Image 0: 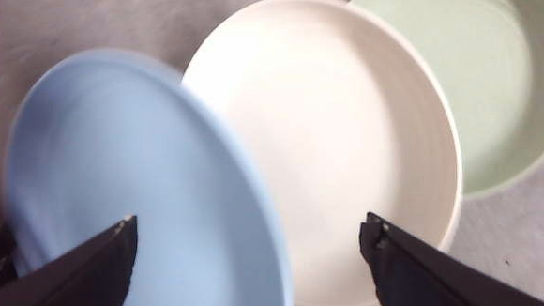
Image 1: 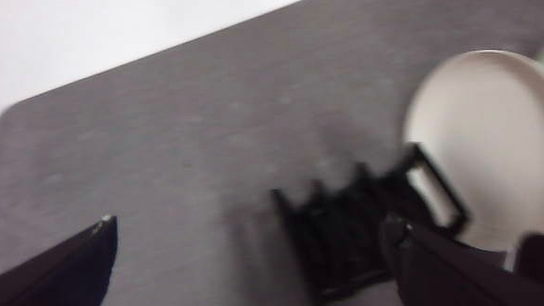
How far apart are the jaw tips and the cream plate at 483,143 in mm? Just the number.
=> 409
